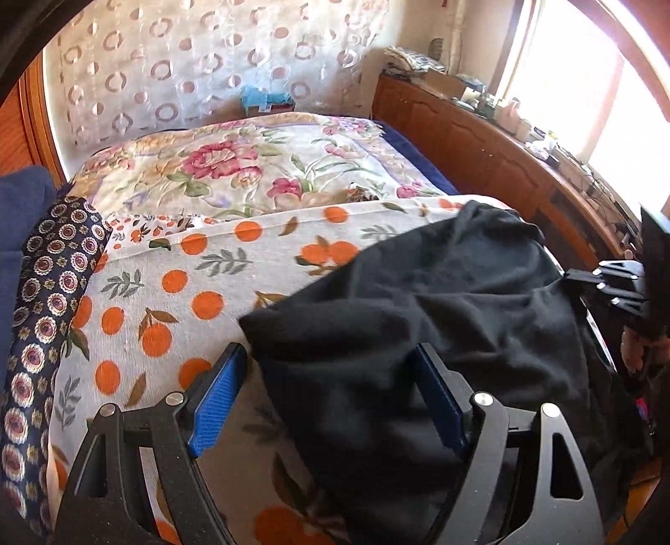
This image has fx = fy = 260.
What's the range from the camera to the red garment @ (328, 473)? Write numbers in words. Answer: No red garment in this image
Check whether the distance from the camera to pixel (201, 81) exceeds 200 centimetres. Yes or no? Answer: No
am i right that the black garment @ (440, 319) is further from camera than pixel (246, 233)
Yes or no? Answer: No
What's the distance to pixel (375, 372) from the camera position? Write numbers in words. Answer: Eleven centimetres
